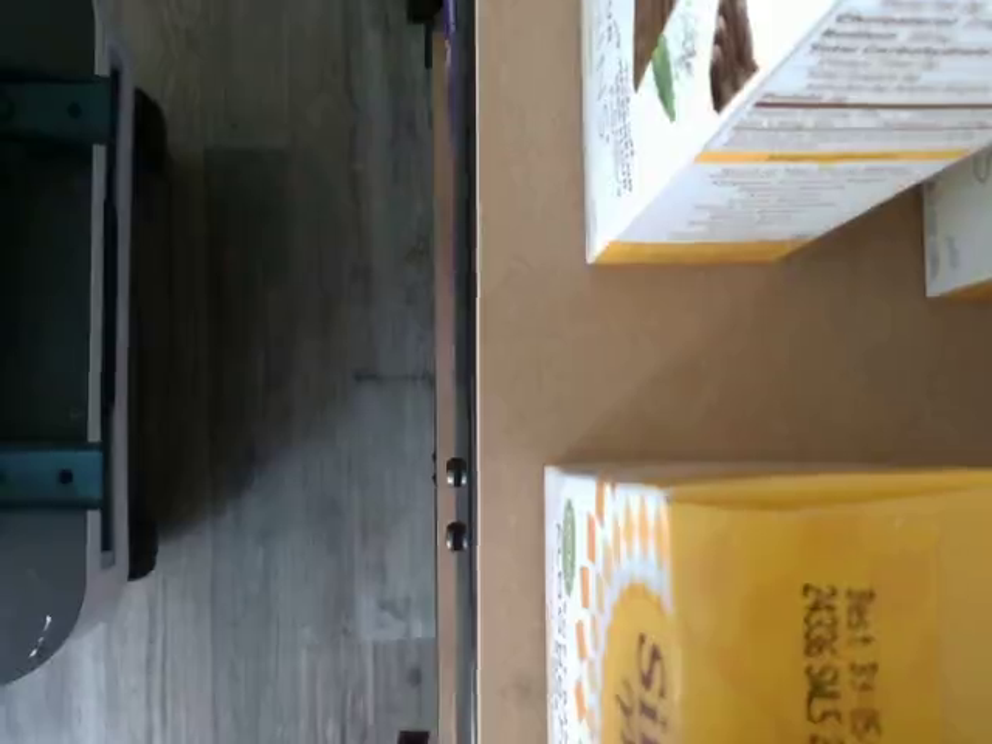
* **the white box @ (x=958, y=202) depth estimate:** 24.1 cm
